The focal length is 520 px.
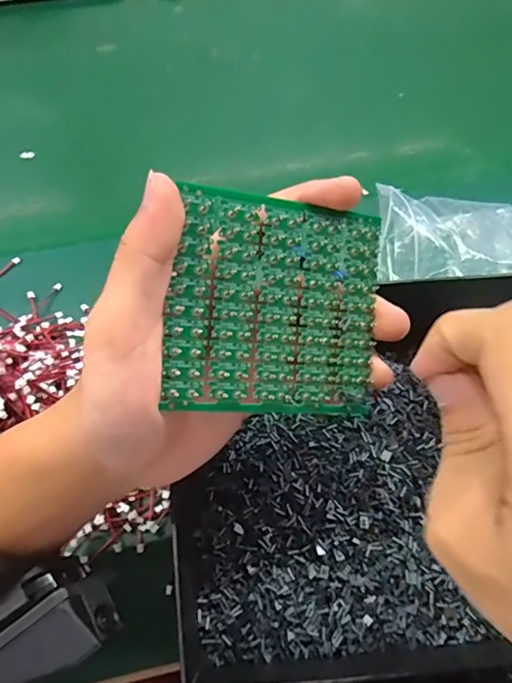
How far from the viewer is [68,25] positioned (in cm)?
63.7

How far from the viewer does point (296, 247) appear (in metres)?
0.203

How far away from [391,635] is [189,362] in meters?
0.176

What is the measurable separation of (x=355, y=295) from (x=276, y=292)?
0.118 feet

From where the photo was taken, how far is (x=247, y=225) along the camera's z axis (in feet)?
0.642

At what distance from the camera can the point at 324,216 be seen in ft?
0.683

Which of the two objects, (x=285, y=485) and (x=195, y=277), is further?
(x=285, y=485)

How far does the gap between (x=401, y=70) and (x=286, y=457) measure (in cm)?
78.6

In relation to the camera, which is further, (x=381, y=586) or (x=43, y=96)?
(x=43, y=96)

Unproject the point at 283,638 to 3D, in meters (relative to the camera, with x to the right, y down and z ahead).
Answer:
(0.013, 0.148, 0.257)

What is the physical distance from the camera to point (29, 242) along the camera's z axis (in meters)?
0.415

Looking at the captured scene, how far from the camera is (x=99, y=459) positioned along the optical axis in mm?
189

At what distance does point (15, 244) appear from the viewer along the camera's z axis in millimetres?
414

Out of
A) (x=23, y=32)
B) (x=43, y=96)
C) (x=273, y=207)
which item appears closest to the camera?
(x=273, y=207)

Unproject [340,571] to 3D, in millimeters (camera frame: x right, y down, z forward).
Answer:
(43, 118, 264)

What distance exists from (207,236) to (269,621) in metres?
0.194

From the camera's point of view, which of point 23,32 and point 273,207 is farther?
point 23,32

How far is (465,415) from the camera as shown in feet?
0.546

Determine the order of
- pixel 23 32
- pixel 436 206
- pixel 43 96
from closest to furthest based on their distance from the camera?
pixel 436 206 → pixel 23 32 → pixel 43 96

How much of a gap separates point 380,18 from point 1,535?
85.4cm

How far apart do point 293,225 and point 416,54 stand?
793 millimetres

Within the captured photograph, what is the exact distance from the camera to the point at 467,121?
90.3 centimetres

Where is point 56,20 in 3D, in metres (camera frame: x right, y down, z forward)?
(-0.243, -0.391, 0.628)
